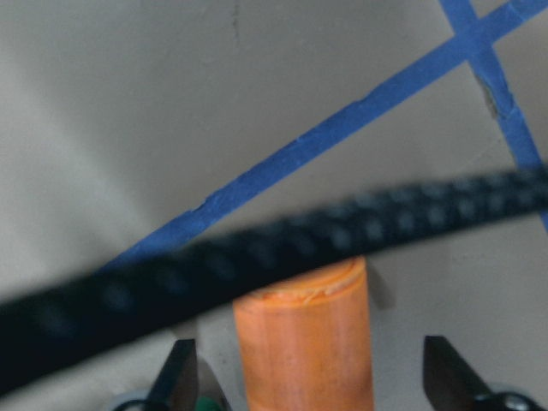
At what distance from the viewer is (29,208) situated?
14.3 cm

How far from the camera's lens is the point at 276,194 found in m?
0.150

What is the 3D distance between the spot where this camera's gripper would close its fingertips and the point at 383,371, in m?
0.039

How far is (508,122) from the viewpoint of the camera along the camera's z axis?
0.153 meters

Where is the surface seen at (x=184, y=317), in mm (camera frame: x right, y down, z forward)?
(-36, 44, 158)

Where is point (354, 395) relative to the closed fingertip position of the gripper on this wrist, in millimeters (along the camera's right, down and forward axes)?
(13, 2, -34)

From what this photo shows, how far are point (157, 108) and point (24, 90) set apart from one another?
44 millimetres

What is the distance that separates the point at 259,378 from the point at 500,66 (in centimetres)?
14.1

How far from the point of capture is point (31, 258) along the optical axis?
14.7cm

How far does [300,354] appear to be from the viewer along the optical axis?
12.0cm

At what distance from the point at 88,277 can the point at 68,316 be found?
1.6cm

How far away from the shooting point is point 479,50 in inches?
5.73

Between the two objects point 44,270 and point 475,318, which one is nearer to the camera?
point 44,270

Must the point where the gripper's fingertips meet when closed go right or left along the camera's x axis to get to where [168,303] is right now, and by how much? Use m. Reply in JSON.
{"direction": "left", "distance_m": 0.054}

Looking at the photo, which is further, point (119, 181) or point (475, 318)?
point (475, 318)

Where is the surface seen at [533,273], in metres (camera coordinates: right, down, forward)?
(0.110, 0.028, 0.169)

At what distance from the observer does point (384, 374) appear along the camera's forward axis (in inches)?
6.80

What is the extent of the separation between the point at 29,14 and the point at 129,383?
5.53 inches

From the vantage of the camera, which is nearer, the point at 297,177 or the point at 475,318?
the point at 297,177

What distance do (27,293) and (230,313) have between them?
0.077m

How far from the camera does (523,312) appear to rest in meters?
0.173

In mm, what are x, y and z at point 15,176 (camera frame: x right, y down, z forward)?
(-92, -11, 140)

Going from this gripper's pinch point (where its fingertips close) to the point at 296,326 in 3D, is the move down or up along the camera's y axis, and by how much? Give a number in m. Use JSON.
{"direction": "up", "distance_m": 0.022}

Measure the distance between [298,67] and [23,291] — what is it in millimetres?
132

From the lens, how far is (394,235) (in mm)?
159
